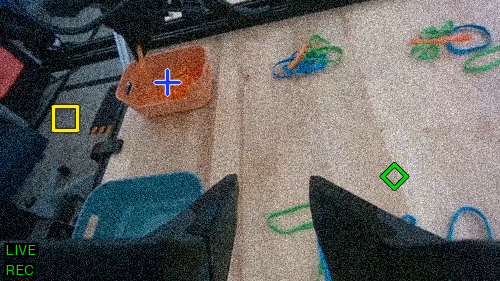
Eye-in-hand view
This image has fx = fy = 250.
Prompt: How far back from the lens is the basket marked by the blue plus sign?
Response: about 47.3cm

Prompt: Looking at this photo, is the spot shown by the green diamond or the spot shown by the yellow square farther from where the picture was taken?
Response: the spot shown by the yellow square

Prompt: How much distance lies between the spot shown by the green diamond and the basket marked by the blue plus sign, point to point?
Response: about 40.2cm

